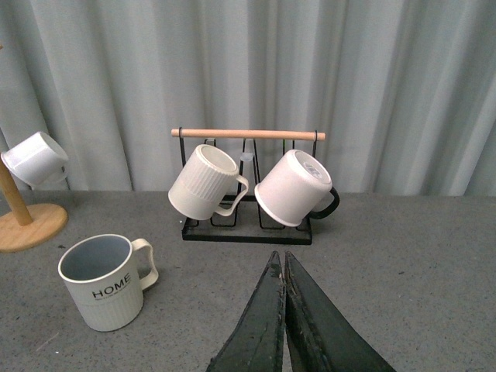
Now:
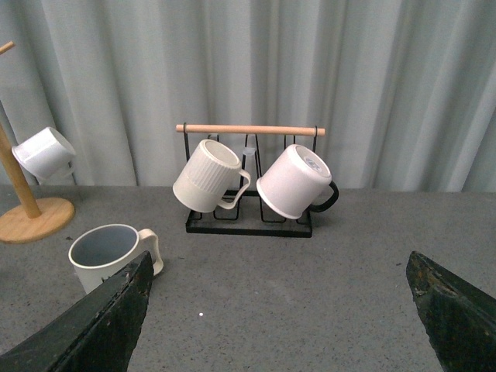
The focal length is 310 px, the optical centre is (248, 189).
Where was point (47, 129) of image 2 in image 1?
[38, 133]
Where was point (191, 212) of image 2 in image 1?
[188, 219]
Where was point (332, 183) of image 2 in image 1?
[333, 189]
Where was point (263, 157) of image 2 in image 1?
[261, 161]
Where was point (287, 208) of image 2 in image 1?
[286, 215]
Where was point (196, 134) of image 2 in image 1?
[192, 138]
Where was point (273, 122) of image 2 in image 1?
[272, 125]
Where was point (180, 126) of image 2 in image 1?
[176, 131]
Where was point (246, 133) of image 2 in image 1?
[243, 138]
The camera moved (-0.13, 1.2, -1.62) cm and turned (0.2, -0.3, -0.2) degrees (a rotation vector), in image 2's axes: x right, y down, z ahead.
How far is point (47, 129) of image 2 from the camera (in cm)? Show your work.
In image 1: (38, 133)
Lens distortion: small
Without the rotation = (38, 133) rotated by (-0.2, 0.3, 0.2) degrees = (41, 134)
Disparity in x = 41 − 47 = -6 px, too small to triangulate
Estimated depth ≈ 52.3 cm
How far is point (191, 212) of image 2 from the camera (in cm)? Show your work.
In image 1: (188, 219)
Lens distortion: small
Without the rotation = (188, 219) rotated by (-0.2, 0.3, 0.2) degrees = (190, 220)
Disparity in y = 220 − 212 = 8 px, too small to triangulate
Estimated depth ≈ 58.0 cm
